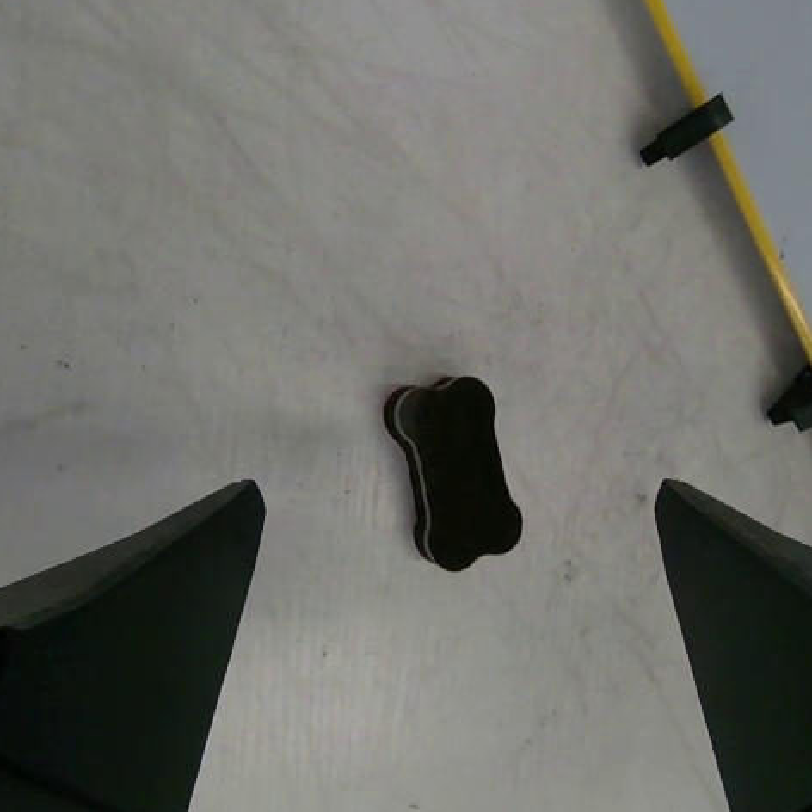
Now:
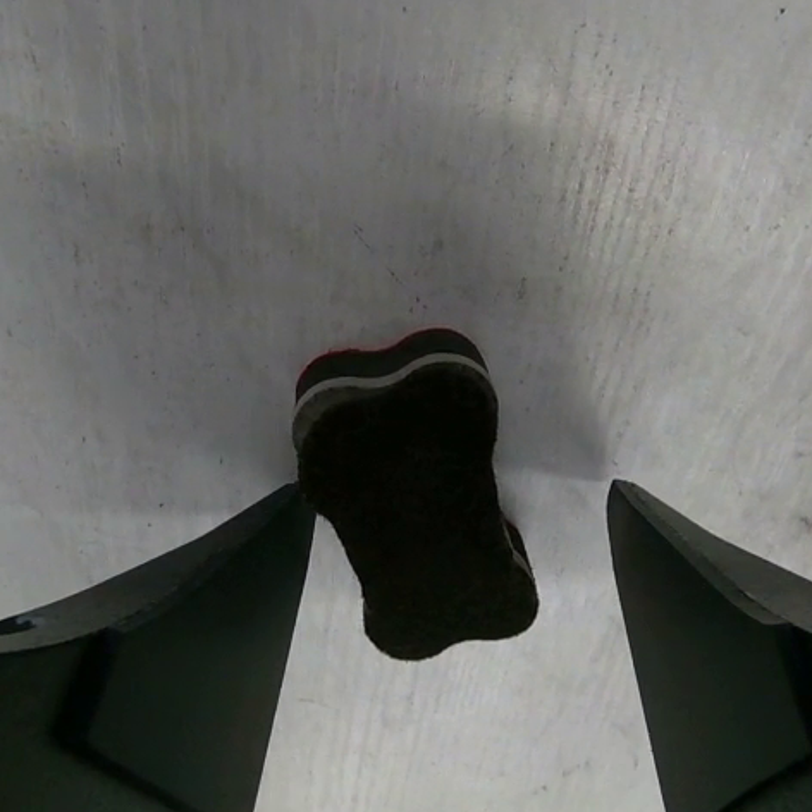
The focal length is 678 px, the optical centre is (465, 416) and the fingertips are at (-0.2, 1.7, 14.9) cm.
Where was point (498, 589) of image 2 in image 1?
[500, 514]
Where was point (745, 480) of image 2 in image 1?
[606, 469]
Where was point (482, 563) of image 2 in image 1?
[492, 496]
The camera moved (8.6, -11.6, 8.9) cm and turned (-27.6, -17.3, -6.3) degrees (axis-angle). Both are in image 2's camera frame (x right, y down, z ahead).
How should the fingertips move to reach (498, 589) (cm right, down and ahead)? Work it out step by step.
In image 1: (500, 514)
Lens distortion: small
Corrected for the turn = (500, 514) rotated by (27.6, 17.3, 6.3) degrees = (733, 187)
Shift in y = 187 − 589 = -402 px
Pixels from centre = 187 − 416 = -229 px
Depth = (focal length × move down − pixels from centre × move ahead) / shift = (678 × (-11.6) − (-229) × 8.9) / (-402) = (-7864.8 − (-2038.1)) / (-402) = -5826.7 / (-402) = 14.5 cm
Right of the camera = (x − centre x) × depth / focal length = (498 − 465) × 14.5 / 678 = 0.7 cm
Down from the camera = (y − centre y) × depth / focal length = (589 − 416) × 14.5 / 678 = 3.7 cm
From the fingertips = (right, down, depth) − fingertips = (0.7, 3.7, 14.5) − (-0.2, 1.7, 14.9) = (0.9, 2.0, -0.4) cm
Between the fingers? yes
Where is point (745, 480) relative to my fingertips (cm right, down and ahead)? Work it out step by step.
In image 1: (606, 469)
Lens distortion: small
Corrected for the turn = (606, 469) rotated by (27.6, 17.3, 6.3) degrees = (881, 142)
Shift in y = 142 − 480 = -338 px
Pixels from centre = 142 − 416 = -274 px
Depth = (focal length × move down − pixels from centre × move ahead) / shift = (678 × (-11.6) − (-274) × 8.9) / (-338) = (-7864.8 − (-2438.6)) / (-338) = -5426.2 / (-338) = 16.1 cm
Right of the camera = (x − centre x) × depth / focal length = (745 − 465) × 16.1 / 678 = 6.6 cm
Down from the camera = (y − centre y) × depth / focal length = (480 − 416) × 16.1 / 678 = 1.5 cm
From the fingertips = (right, down, depth) − fingertips = (6.6, 1.5, 16.1) − (-0.2, 1.7, 14.9) = (6.8, -0.2, 1.2) cm
Between the fingers? no
